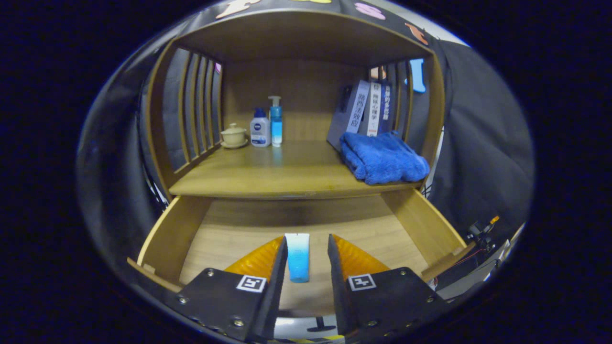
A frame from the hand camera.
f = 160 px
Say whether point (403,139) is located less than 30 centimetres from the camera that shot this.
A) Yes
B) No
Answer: B
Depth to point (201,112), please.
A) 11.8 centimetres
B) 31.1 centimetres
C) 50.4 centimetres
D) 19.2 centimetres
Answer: B
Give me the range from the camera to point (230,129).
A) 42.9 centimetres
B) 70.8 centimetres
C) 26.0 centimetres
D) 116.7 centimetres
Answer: A
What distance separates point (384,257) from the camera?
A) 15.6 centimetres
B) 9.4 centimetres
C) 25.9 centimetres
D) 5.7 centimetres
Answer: C
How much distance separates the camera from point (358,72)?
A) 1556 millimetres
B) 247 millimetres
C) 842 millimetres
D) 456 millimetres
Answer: D
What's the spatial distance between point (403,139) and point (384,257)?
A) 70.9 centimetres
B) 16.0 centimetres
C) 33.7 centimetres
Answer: C
